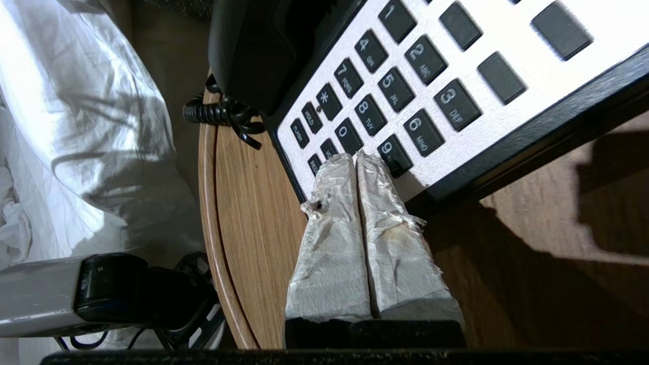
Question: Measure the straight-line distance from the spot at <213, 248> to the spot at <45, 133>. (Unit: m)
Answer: 0.294 meters

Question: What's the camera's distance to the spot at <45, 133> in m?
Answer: 0.393 meters

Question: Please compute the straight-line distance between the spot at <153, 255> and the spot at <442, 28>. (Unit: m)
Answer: 0.569 meters

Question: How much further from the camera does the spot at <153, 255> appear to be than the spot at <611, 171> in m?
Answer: 0.428 meters

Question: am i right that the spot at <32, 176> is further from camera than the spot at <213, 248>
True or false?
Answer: true

